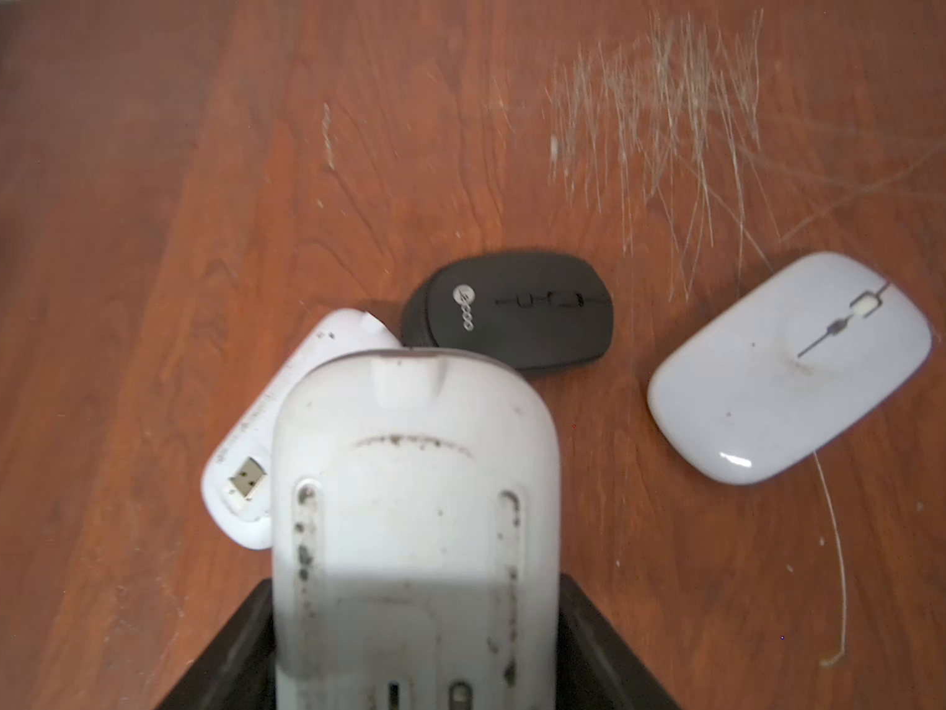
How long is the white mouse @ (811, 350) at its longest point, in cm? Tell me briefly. Around 11.0 cm long.
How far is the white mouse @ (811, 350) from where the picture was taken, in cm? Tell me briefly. Somewhere near 16.4 cm.
